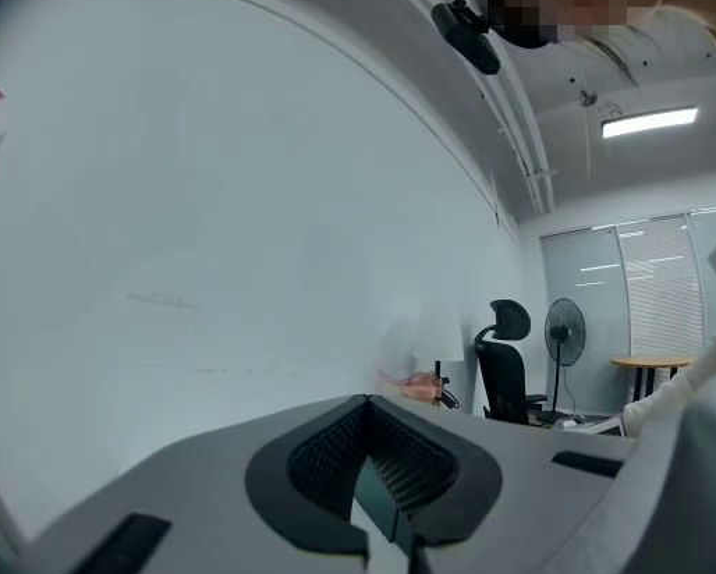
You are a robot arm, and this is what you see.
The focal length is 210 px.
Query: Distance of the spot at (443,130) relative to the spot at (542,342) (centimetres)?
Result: 278.2
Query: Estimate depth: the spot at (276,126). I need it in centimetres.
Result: 46.3
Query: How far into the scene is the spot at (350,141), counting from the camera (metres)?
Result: 0.624
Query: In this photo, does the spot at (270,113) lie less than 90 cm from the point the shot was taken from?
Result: yep
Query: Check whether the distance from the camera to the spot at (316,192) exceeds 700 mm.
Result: nope
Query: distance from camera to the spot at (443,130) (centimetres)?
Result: 130.0
